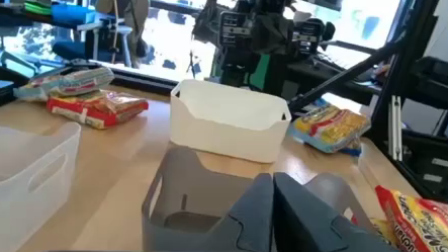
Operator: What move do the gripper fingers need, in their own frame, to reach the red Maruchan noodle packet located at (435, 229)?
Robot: It's 194 mm right, 160 mm down and 188 mm forward.
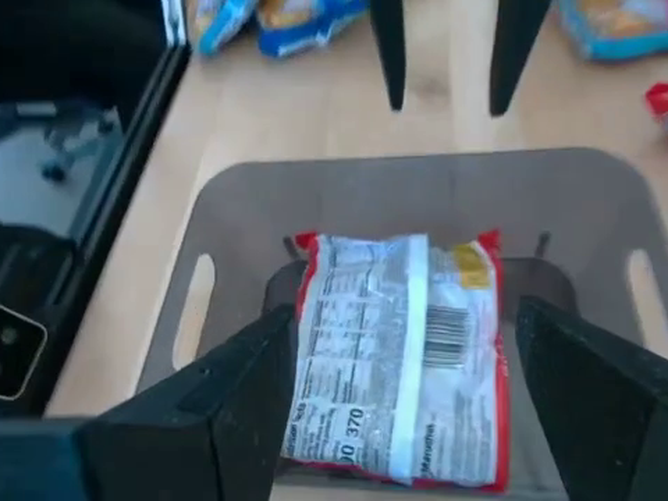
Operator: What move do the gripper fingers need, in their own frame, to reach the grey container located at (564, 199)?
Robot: It's 90 mm right, 2 mm up and 123 mm forward.
